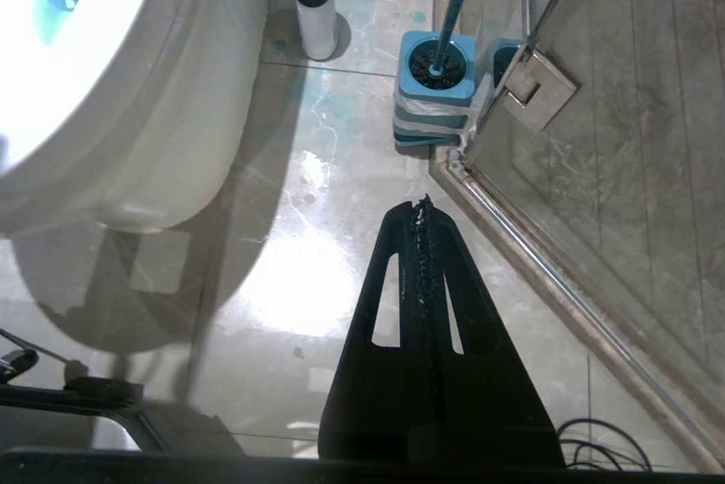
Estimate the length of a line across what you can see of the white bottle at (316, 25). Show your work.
Physical span: about 5.9 cm
Endpoints: (299, 28), (336, 23)
Span in pixels = sqrt((336 - 299)^2 + (28 - 23)^2) = 37 px
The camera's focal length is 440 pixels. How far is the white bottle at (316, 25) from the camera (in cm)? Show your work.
Distance = focal length * physical span / span in pixels = 440 * 5.9 / 37 = 70.2 cm
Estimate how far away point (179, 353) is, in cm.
63.5
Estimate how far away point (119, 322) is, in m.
0.641
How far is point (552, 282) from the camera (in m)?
0.653
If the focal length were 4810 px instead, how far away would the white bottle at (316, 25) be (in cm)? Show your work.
Distance = focal length * physical span / span in pixels = 4810 * 5.9 / 37 = 767.0 cm
